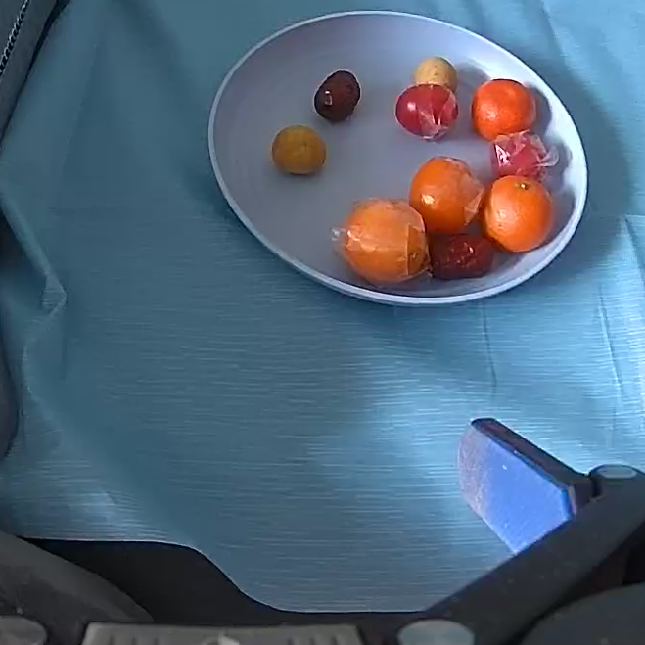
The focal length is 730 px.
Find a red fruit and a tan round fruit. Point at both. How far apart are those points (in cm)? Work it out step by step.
Red fruit: at (429, 109), depth ≈ 36.9 cm
Tan round fruit: at (298, 149), depth ≈ 36.1 cm
Difference in the image plane ≈ 7.5 cm
Depth difference = 36.9 − 36.1 = 0.8 cm
Distance = √(difference in the image plane² + depth difference²) = √(7.5² + 0.8²) = 7.5 cm
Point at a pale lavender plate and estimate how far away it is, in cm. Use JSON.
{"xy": [265, 96], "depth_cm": 39.0}
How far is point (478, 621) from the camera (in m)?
0.062
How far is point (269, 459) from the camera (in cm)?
29.3
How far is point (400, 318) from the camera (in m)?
0.324
